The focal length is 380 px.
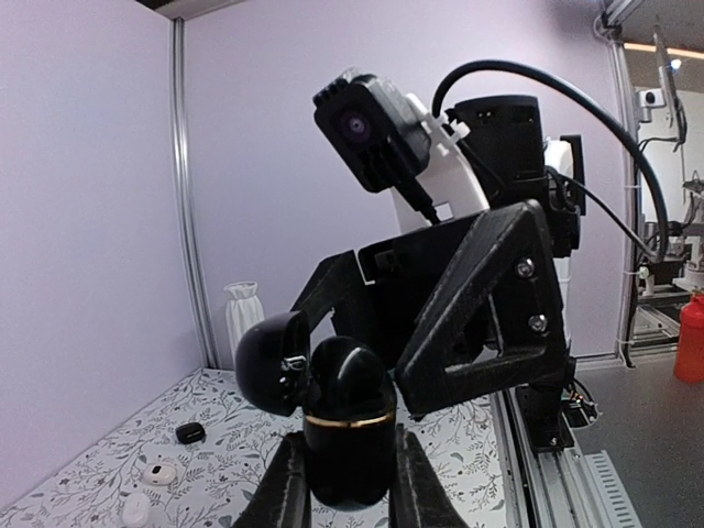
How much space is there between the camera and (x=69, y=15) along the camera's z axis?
1.591 feet

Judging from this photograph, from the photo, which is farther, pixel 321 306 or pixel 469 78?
pixel 469 78

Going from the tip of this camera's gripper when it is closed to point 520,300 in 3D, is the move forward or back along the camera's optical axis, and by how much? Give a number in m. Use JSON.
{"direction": "forward", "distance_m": 0.030}

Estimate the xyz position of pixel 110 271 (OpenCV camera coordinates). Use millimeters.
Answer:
(-479, 25, 653)

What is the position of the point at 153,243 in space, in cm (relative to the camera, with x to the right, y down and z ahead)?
(-44.8, -3.5, 78.3)

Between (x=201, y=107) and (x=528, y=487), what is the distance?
3.341 ft

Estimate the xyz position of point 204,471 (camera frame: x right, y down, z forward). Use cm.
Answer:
(-22.8, 33.6, 49.9)

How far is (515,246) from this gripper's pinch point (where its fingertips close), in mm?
80

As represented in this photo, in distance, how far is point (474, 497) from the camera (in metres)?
0.406

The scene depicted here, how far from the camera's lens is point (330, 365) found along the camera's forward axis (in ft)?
0.265

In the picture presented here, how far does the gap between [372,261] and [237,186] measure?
72.7 centimetres

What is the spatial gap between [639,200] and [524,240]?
0.744 metres

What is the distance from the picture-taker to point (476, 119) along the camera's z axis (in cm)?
20.1

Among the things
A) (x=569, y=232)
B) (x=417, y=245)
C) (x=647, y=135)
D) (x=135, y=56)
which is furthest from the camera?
(x=135, y=56)

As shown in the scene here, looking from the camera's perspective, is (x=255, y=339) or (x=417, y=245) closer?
(x=255, y=339)

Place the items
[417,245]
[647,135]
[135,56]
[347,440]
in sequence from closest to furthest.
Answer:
[347,440]
[417,245]
[647,135]
[135,56]

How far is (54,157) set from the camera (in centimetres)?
51.4

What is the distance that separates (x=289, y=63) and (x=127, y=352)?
727 millimetres

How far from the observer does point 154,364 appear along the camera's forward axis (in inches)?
29.62

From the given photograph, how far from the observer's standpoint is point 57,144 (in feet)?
1.699

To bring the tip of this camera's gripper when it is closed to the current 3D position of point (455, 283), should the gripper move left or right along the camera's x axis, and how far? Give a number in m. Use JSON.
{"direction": "right", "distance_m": 0.032}

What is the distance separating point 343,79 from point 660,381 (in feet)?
2.679

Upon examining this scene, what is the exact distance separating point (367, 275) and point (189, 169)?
2.704ft

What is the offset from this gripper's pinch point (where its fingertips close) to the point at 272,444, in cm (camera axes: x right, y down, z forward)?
(-13.0, 26.4, 48.2)

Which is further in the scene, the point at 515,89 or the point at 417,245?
the point at 515,89

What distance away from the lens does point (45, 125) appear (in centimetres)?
48.7

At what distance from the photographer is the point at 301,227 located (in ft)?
2.721
